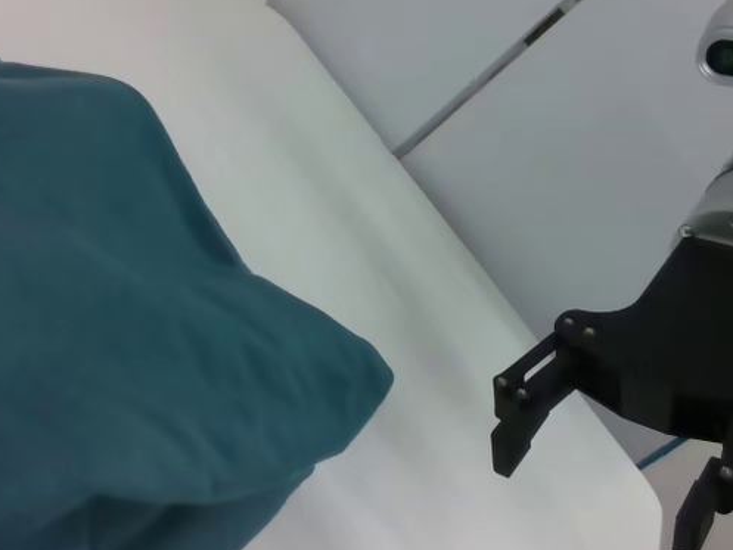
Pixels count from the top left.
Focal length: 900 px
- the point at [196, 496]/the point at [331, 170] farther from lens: The point at [331, 170].
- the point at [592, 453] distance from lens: 72.9 centimetres.
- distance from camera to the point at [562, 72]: 79.0 centimetres.
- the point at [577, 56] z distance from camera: 78.3 centimetres.
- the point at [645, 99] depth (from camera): 77.0 centimetres.
